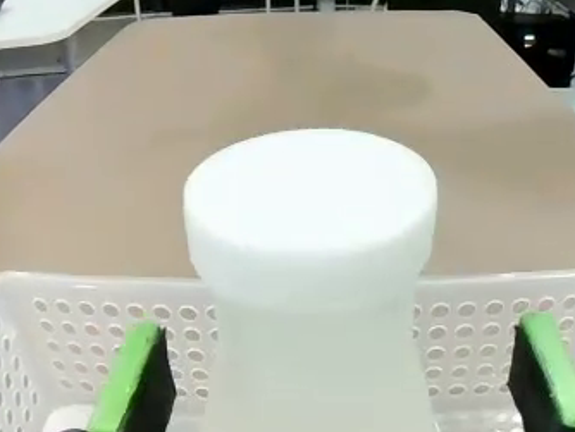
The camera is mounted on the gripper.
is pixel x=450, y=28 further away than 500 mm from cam Yes.
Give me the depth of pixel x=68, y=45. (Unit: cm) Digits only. 123.9
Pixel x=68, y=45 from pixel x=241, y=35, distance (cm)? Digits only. 53.1
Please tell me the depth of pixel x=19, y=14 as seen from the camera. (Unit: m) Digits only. 1.162
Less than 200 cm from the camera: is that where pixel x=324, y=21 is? Yes.
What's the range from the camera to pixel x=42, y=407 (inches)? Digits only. 11.1
